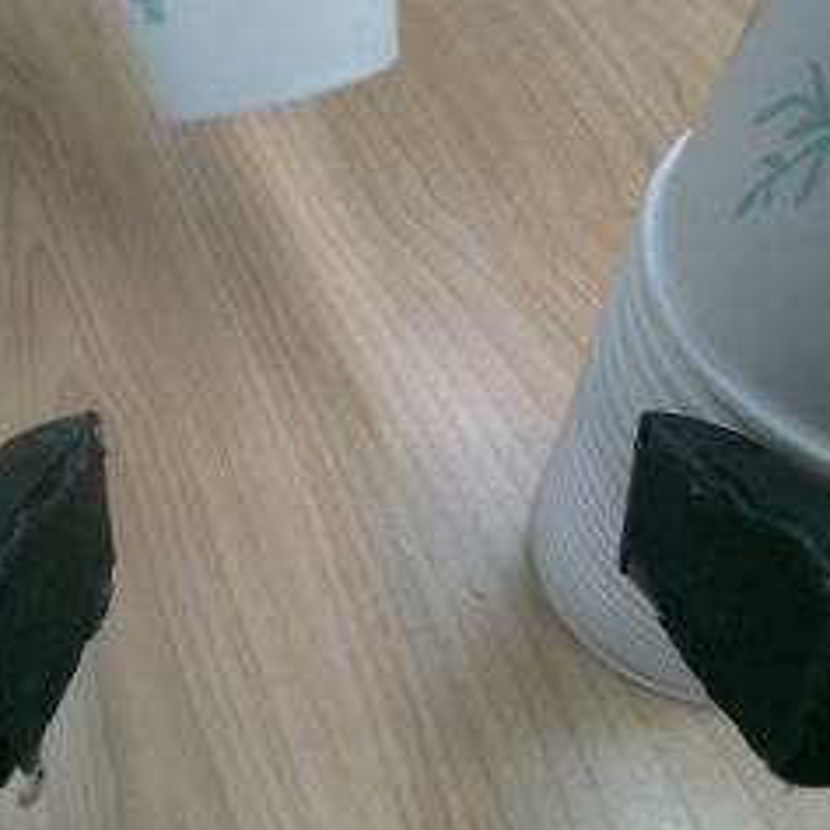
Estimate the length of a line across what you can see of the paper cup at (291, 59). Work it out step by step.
Real size ≈ 5.1 cm
Endpoints: (138, 59), (393, 59)
Apparent size = 393 - 138 = 255 px
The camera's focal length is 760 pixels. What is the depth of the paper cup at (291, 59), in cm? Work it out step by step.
Distance from the camera = focal length × real size / apparent size = 760 × 5.1 / 255 = 15.2 cm
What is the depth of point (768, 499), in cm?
7.2
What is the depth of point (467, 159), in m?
0.251
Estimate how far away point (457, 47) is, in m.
0.282
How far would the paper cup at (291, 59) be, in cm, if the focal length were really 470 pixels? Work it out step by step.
Distance from the camera = focal length × real size / apparent size = 470 × 5.1 / 255 = 9.4 cm
